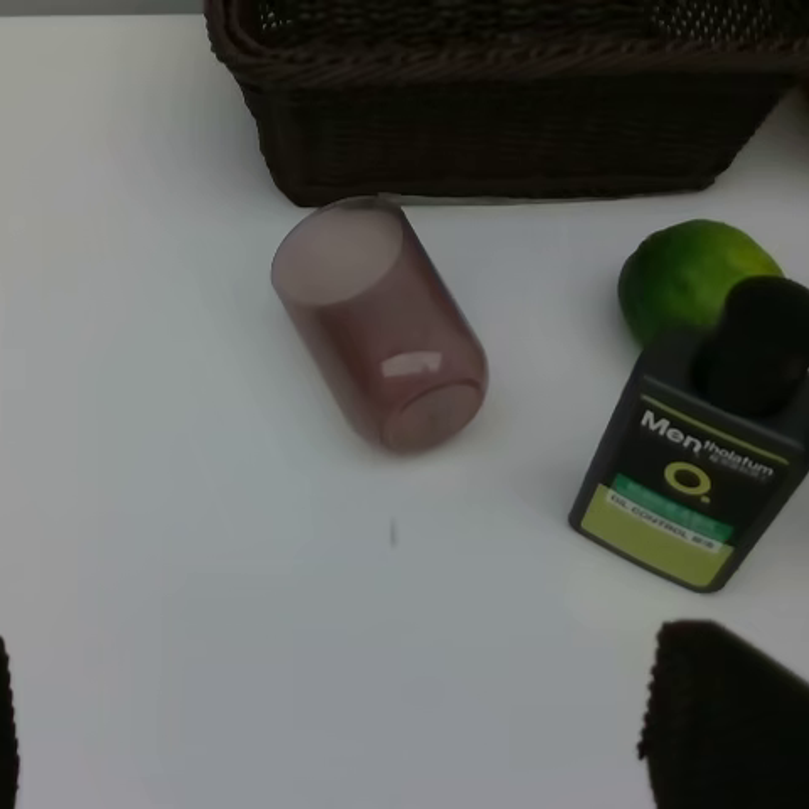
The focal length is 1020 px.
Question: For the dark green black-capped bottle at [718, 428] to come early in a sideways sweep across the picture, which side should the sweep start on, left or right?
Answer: right

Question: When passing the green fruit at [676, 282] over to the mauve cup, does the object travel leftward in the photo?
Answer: yes

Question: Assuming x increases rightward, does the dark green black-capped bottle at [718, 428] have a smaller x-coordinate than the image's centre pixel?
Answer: no

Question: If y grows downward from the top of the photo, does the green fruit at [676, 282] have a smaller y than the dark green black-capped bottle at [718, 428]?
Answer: yes

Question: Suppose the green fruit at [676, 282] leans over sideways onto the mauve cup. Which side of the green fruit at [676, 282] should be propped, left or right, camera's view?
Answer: left

